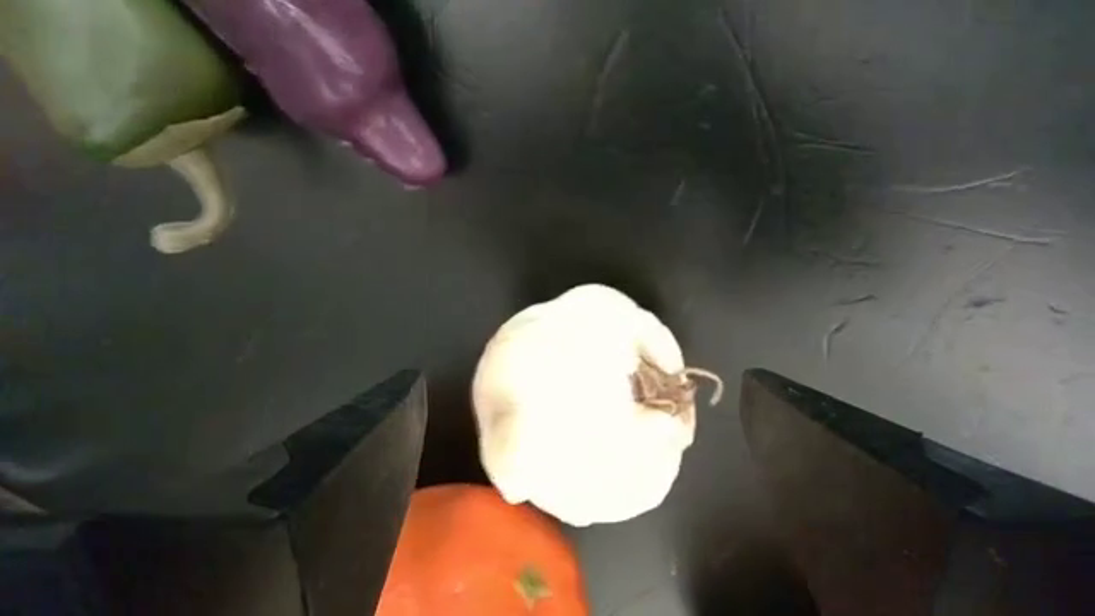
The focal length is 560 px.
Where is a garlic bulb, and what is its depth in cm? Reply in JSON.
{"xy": [584, 387], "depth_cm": 10.5}
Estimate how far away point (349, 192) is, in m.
0.14
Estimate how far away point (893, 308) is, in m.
0.12
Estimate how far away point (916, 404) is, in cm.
13.2
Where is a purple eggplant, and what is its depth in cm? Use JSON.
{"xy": [313, 45], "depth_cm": 9.5}
